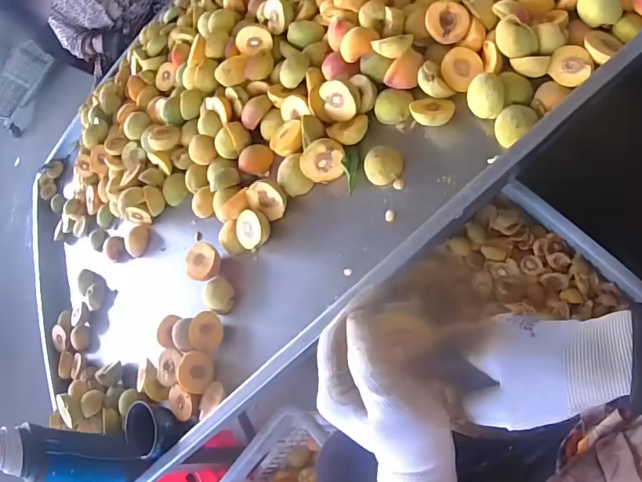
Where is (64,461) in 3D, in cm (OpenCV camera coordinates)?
(-42.5, 33.9, 63.2)

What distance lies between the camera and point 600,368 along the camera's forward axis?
253mm

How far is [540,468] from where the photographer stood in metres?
0.392

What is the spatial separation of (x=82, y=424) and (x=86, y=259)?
0.403 meters

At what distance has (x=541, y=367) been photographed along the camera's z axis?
26.8 cm

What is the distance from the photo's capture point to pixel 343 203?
690 millimetres

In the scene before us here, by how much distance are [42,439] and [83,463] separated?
0.078 meters

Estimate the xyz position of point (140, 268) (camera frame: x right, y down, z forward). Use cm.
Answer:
(-36.8, 5.5, 93.1)

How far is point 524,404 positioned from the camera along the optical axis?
0.274m

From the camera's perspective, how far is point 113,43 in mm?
1298

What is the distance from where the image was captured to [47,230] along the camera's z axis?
1.251 metres

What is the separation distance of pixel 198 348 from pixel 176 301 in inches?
5.28

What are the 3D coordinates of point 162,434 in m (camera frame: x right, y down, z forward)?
(-0.262, 0.299, 0.695)

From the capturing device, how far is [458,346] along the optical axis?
31.3 centimetres

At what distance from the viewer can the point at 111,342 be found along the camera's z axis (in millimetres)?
935
